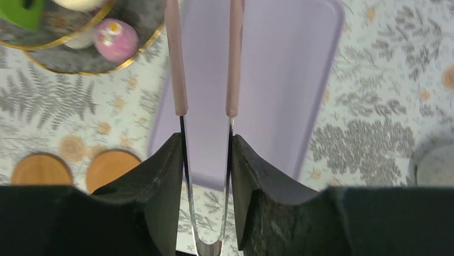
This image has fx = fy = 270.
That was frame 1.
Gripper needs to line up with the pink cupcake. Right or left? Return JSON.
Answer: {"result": "left"}
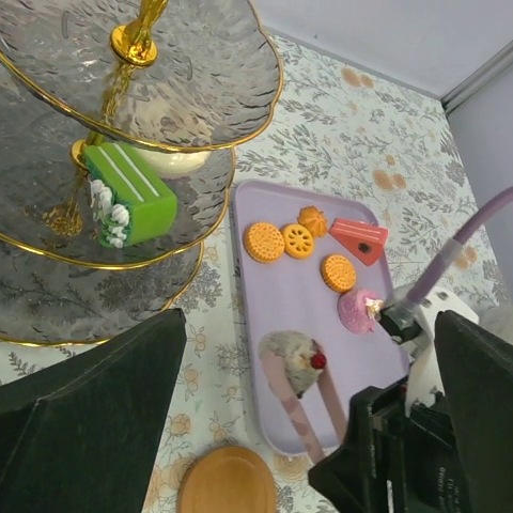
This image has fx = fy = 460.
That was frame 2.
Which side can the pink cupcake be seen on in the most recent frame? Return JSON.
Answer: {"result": "right"}
